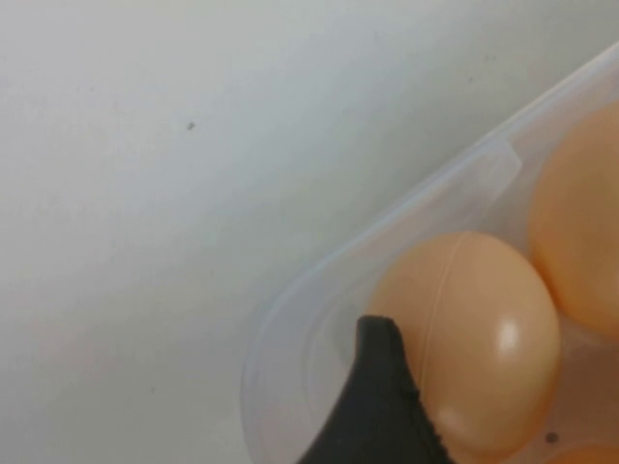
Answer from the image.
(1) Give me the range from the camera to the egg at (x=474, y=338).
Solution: Maybe 12.3 cm.
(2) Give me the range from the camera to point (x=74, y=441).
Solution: Maybe 18.7 cm.
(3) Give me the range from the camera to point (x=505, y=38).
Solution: Maybe 18.2 cm.
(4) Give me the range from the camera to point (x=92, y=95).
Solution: Maybe 20.6 cm.
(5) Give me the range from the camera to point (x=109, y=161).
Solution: Maybe 20.1 cm.
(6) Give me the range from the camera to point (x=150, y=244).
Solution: Maybe 19.3 cm.
